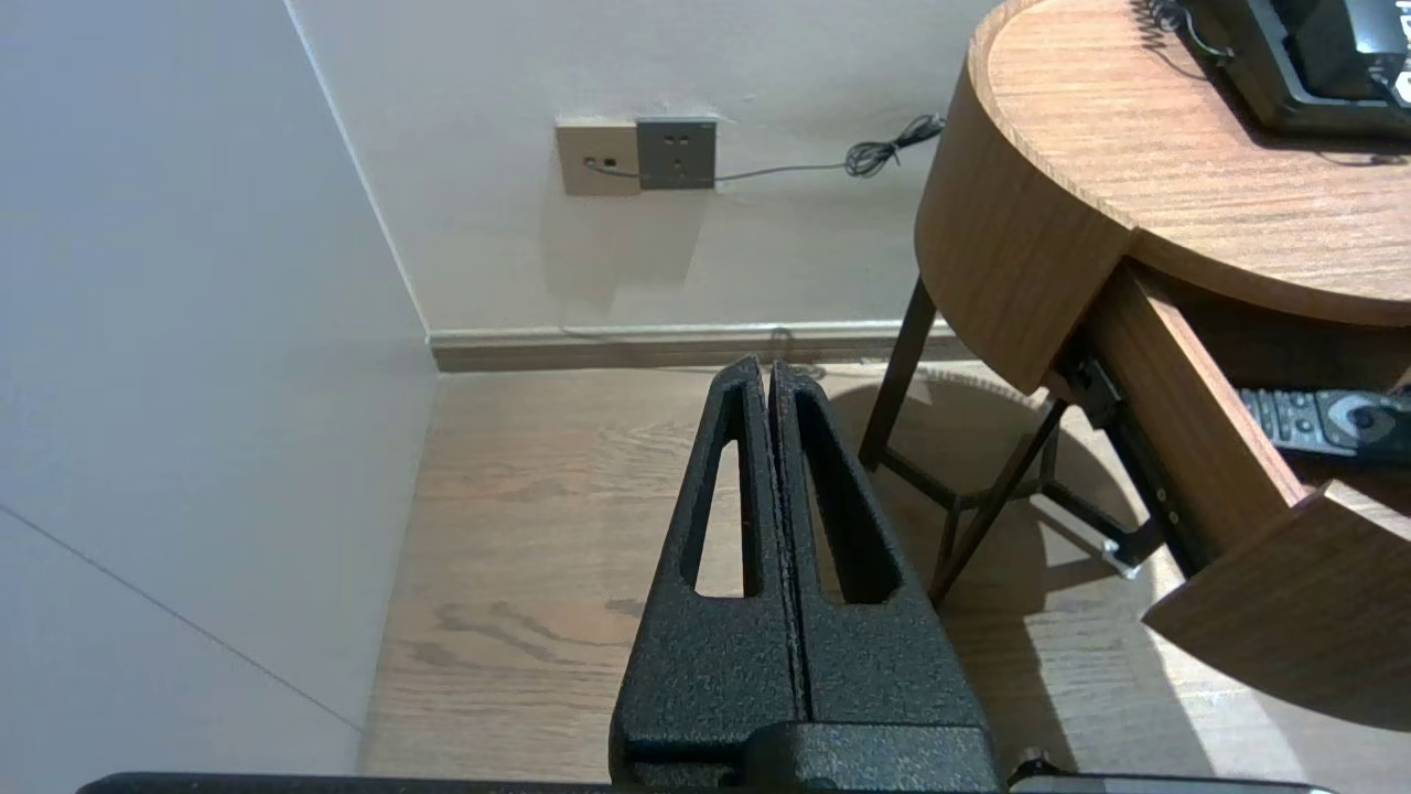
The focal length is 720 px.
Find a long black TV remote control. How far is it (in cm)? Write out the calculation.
Position in the image: (1335, 422)
Edge pixels: (1322, 455), (1328, 389)
Size in pixels = sqrt((1328 - 1322)**2 + (455 - 389)**2) = 66 px
True size ~ 4.1 cm
Distance = focal length * true size / size in pixels = 720 * 4.1 / 66 = 44.7 cm
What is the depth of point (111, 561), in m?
0.450
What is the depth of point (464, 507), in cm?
95.8
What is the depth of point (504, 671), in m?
0.824
